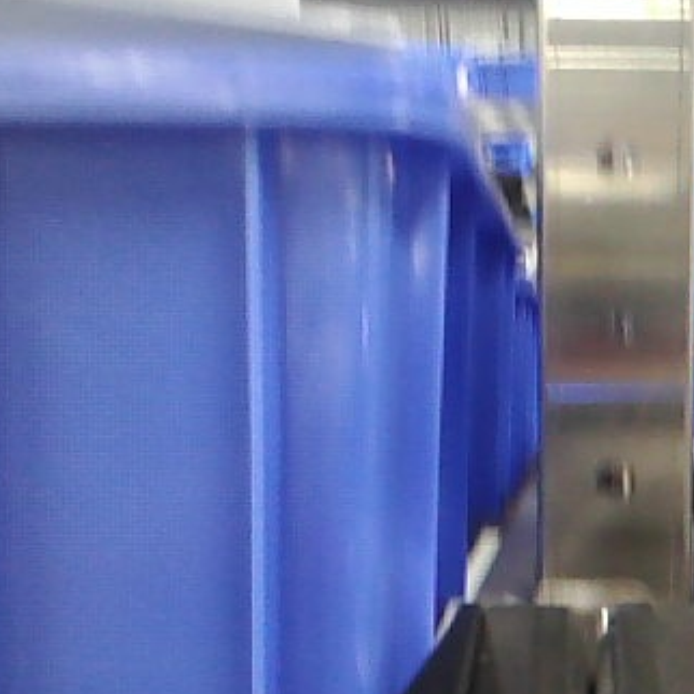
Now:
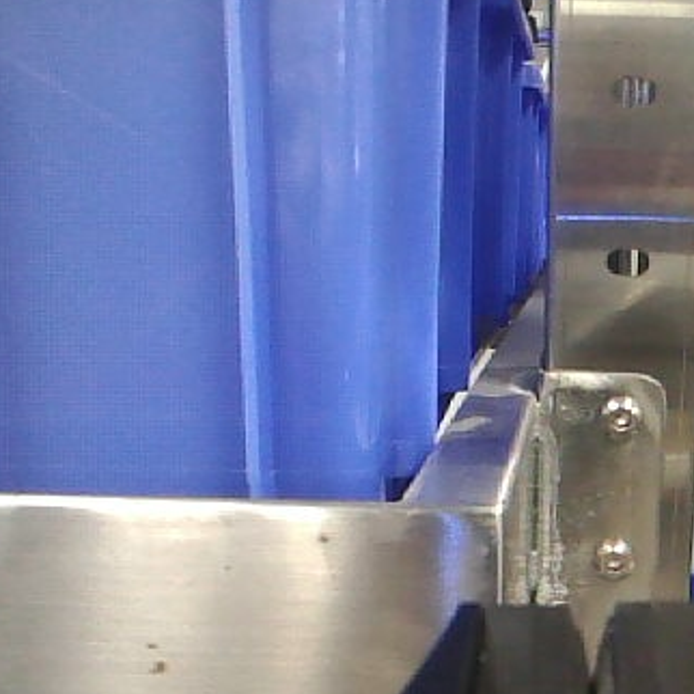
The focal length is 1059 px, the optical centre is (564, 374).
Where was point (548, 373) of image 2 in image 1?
[542, 582]
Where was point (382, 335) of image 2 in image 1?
[384, 558]
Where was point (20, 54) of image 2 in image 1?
[61, 308]
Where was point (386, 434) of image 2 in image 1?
[385, 655]
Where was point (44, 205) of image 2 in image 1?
[72, 443]
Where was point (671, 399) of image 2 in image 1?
hidden
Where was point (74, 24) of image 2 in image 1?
[113, 281]
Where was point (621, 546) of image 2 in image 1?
out of view
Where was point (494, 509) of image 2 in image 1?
out of view
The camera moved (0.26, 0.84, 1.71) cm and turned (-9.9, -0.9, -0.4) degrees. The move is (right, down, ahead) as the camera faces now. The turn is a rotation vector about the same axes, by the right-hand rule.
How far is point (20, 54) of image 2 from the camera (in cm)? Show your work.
In image 1: (61, 308)
Lens distortion: too large to triangulate
Depth by eye ≈ 22.3 cm
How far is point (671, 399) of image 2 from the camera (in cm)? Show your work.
In image 1: hidden, so can't triangulate
Depth by eye ≈ 33.3 cm
